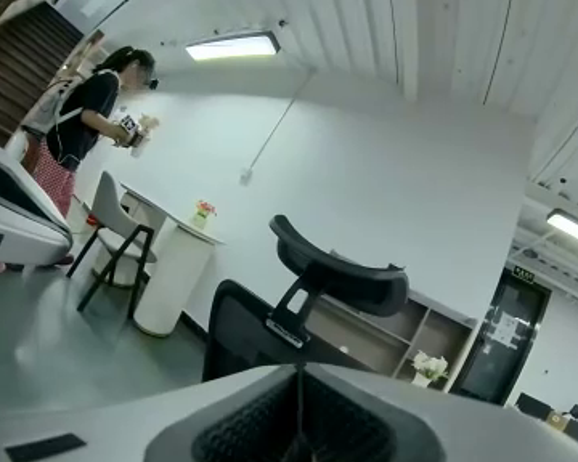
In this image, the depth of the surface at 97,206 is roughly 4.1ft.
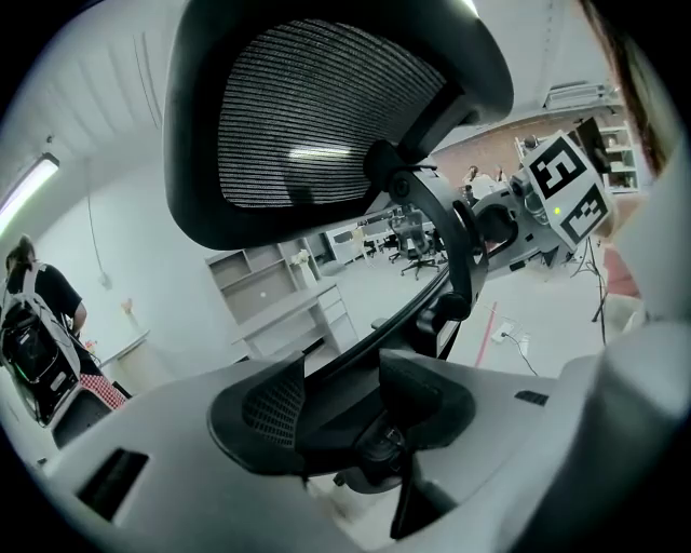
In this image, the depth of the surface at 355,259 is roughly 16.6ft.
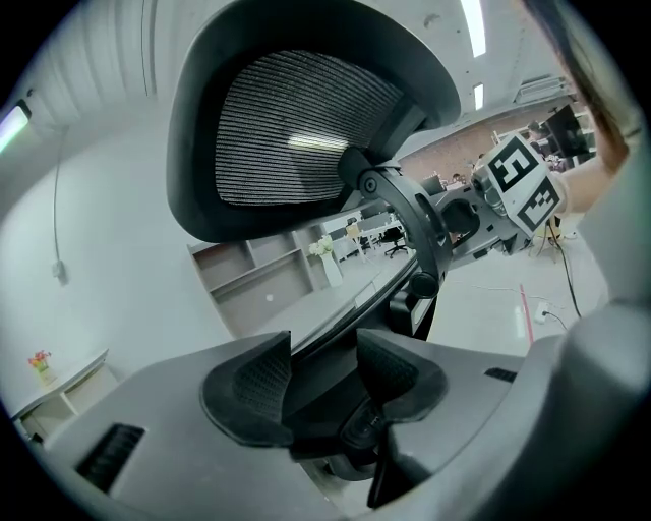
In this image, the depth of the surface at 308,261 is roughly 3.5ft.
